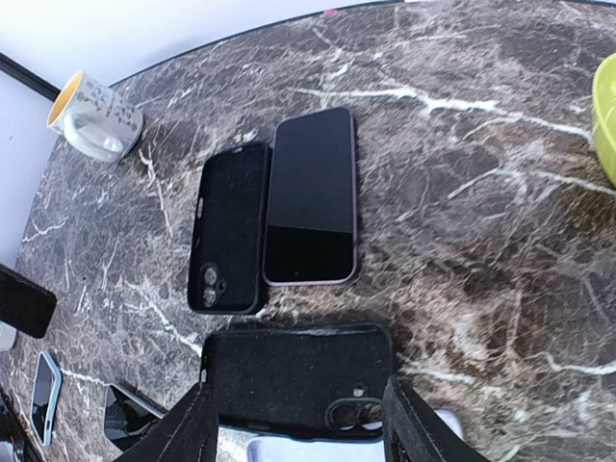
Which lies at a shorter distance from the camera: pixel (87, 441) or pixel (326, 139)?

Pixel (326, 139)

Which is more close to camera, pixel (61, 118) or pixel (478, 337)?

Pixel (478, 337)

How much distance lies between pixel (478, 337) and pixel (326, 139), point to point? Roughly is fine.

0.18 meters

